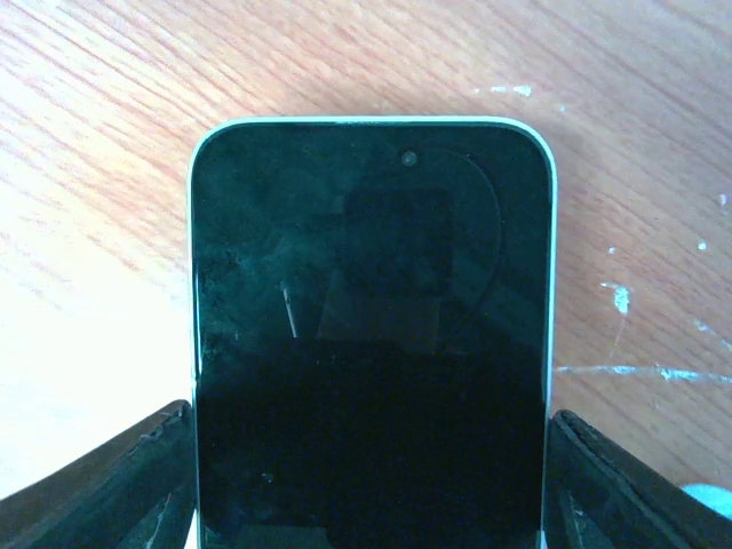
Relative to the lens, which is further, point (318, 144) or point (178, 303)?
point (178, 303)

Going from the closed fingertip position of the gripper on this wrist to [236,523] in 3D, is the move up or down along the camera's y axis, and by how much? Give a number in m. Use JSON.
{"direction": "down", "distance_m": 0.018}

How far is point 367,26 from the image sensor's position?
122 mm

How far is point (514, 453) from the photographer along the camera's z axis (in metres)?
0.09

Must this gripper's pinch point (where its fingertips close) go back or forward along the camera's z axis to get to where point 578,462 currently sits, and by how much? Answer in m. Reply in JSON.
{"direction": "back", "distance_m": 0.018}

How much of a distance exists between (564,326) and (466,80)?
0.229 ft

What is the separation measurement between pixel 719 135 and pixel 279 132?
11.2cm

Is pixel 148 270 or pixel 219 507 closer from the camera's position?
pixel 219 507

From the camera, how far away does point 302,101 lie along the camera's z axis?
0.402ft

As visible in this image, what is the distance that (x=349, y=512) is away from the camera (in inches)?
3.50

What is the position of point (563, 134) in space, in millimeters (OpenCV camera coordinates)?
(52, -36, 117)

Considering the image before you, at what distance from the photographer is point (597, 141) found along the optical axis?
0.12m

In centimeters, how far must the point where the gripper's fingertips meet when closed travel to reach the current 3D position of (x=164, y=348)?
6.5

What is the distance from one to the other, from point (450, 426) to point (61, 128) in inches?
5.24

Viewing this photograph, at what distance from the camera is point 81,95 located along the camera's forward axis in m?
0.13

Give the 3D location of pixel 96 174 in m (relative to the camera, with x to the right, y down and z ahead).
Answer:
(-0.077, -0.028, 0.127)

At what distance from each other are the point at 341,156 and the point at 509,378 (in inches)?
2.13

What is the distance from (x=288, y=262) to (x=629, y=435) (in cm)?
9.7

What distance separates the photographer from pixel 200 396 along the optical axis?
3.50 inches

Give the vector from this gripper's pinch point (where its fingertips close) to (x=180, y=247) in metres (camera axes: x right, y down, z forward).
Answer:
(-0.053, -0.039, 0.028)

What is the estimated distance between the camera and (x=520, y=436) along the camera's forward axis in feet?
0.29

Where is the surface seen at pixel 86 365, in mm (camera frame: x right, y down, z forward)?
(-79, 26, 125)

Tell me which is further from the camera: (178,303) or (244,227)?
(178,303)

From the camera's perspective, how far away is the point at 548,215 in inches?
3.35
